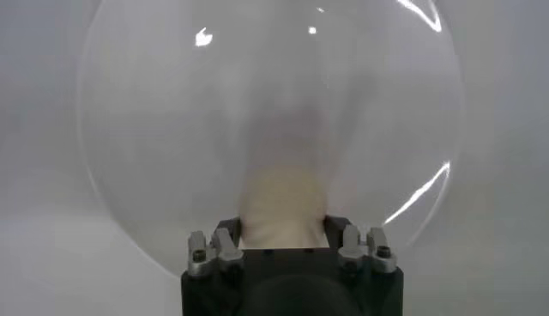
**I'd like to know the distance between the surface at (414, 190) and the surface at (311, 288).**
Somewhere around 17.5 cm.

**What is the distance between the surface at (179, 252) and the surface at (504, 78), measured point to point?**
approx 34.6 cm

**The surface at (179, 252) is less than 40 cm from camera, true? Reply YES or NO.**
YES

